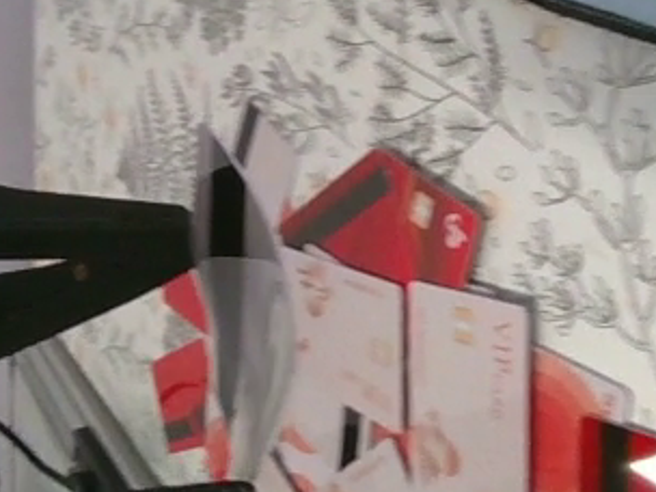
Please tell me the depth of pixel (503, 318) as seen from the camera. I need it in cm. 28.2 centimeters
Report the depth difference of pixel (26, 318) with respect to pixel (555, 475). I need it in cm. -8.5 centimeters
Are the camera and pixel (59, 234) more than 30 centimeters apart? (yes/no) no
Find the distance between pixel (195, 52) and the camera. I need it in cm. 45.2 centimeters
